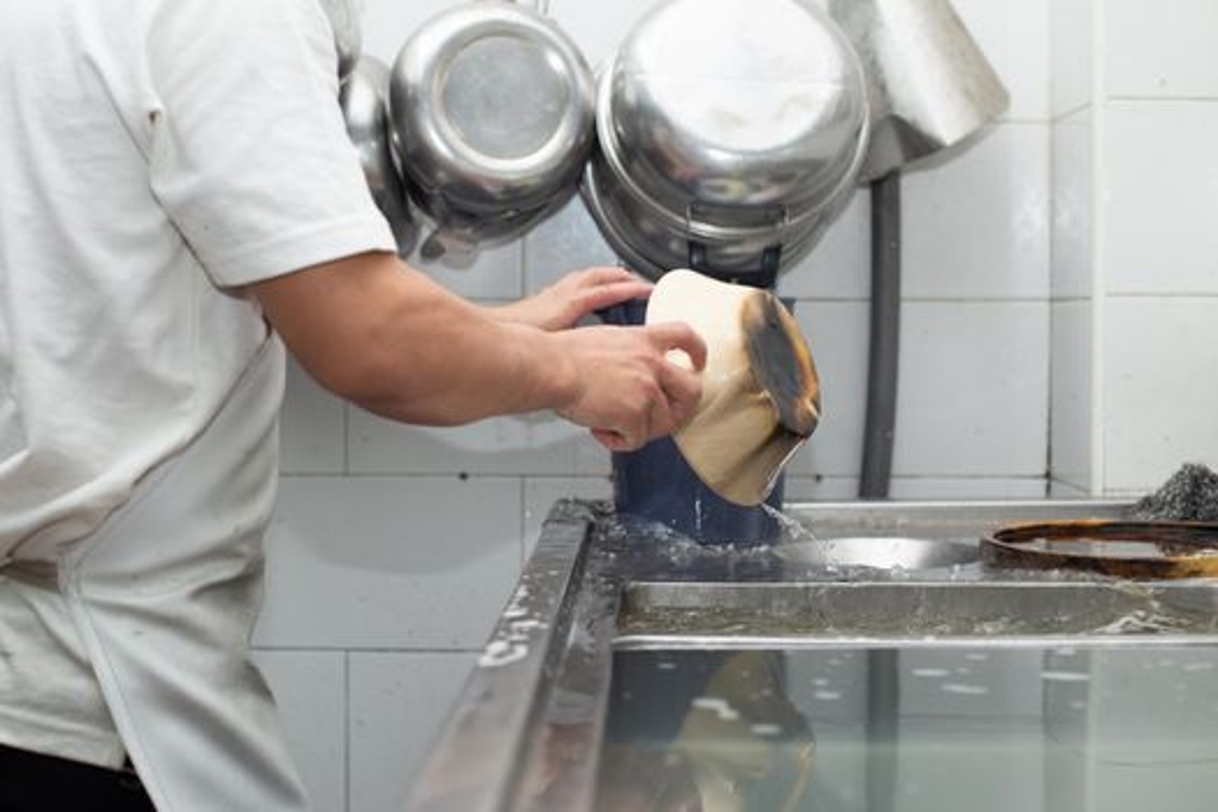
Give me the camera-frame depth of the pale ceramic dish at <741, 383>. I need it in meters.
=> I'd say 1.485m.
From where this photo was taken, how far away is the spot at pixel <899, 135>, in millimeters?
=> The spot at pixel <899, 135> sits about 2104mm away.
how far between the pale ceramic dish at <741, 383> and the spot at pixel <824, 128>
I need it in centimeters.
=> Looks like 53.7cm.
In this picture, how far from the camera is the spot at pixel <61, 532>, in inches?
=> Looks like 54.5in.
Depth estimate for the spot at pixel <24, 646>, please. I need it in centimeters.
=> I'd say 139.2cm.
